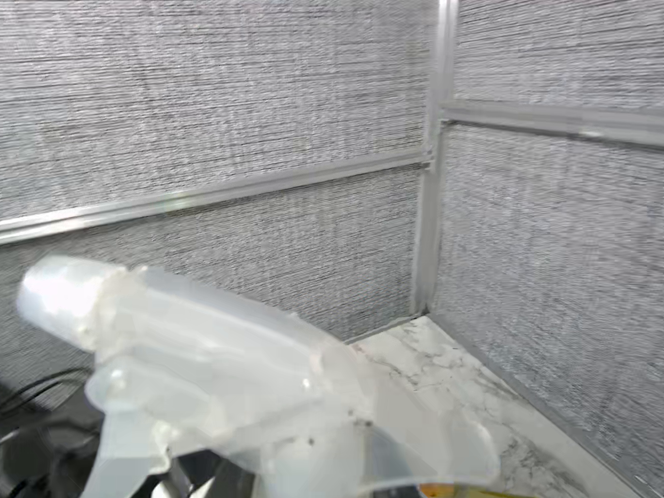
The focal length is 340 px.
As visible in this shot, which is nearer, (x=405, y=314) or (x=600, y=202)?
(x=600, y=202)

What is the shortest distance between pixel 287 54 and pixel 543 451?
74.7cm

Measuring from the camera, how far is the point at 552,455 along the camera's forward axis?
0.553 meters

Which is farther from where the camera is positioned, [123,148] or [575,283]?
[575,283]

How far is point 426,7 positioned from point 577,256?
50.6 centimetres

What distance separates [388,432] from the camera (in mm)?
74

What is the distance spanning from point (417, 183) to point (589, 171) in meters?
0.337

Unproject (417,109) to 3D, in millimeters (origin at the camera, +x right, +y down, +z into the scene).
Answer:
(180, -279, 740)

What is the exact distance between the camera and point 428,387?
0.672 metres

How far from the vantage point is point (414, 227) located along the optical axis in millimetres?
852

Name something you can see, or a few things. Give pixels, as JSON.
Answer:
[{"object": "pale nozzle", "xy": [218, 358]}]

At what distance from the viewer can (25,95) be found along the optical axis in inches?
17.95

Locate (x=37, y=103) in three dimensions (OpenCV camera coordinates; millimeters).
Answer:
(-426, -196, 464)

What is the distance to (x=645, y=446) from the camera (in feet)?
1.720

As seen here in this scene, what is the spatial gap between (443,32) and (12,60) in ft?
2.361

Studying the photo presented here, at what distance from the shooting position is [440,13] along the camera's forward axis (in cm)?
67.9

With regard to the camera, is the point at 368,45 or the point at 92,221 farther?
the point at 368,45

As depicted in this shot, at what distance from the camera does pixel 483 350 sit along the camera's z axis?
0.765 metres
